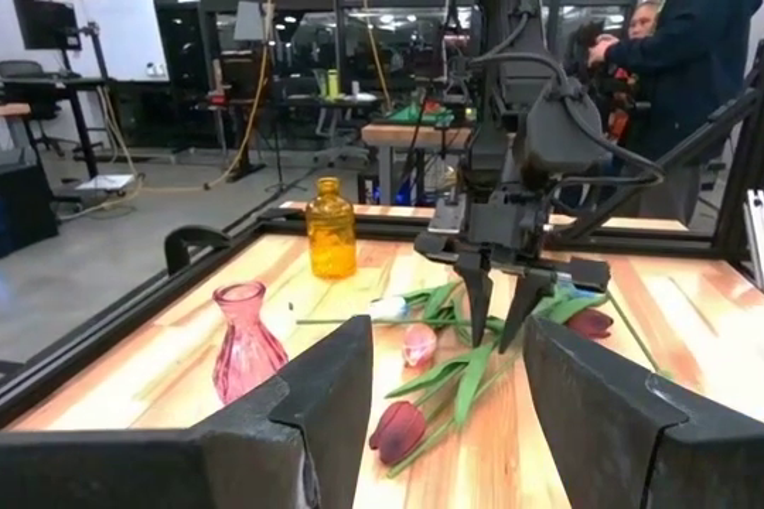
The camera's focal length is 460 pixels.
Teleop here, how wide is the dark red tulip located at column 399, row 430 so I can set the jaws? Reply in plain English.
Close to 1.5 inches.
Compute the depth of the leaf located at column 476, row 369 in camera coordinates. Reply in plain English.
15.8 inches, roughly.
What's the distance to the dark red tulip located at column 399, row 430 from the camera position? Reply in plain English.
13.0 inches.
